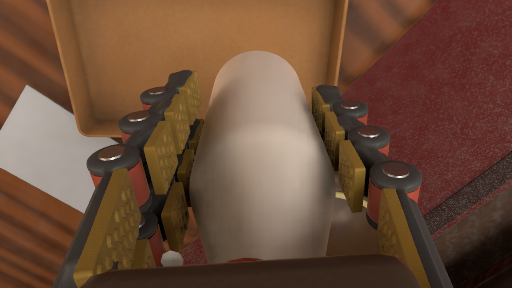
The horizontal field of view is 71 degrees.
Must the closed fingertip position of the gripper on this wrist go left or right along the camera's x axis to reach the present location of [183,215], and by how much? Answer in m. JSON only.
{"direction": "left", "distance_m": 0.028}

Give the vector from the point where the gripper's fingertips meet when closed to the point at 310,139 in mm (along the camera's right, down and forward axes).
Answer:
(20, 8, -32)

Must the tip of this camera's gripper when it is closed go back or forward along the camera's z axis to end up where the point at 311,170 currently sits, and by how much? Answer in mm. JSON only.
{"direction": "back", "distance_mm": 44}

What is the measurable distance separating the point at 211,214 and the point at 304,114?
67 millimetres

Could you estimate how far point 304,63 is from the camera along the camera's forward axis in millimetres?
435

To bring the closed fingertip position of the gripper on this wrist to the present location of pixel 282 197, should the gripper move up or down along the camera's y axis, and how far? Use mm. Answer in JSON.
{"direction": "down", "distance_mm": 26}

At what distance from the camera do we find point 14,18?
1.344 ft

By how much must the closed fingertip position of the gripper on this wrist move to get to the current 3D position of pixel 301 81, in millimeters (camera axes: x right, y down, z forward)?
(56, -68, 277)

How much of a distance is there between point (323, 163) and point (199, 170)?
0.046 m

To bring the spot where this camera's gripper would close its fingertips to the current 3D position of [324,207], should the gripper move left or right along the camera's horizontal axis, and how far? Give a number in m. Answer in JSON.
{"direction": "right", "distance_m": 0.022}

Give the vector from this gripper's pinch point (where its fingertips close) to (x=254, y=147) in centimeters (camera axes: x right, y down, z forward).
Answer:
(-0.1, 1.1, -4.4)

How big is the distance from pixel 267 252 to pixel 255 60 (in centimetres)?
13.8

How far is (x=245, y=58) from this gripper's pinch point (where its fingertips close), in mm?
65

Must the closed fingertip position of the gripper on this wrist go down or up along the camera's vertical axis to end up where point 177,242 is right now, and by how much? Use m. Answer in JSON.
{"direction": "down", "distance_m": 0.044}

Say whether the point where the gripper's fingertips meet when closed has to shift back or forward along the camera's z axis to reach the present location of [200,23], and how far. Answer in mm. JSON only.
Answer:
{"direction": "forward", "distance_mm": 242}

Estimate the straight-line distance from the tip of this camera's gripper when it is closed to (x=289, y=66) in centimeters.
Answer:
7.4

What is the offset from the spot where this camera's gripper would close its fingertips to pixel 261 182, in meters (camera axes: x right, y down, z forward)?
(0.001, 0.022, -0.054)

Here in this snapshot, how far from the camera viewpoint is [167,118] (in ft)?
0.434

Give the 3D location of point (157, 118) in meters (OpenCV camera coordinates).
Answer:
(-0.035, -0.009, 0.126)

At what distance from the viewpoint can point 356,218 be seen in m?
0.817
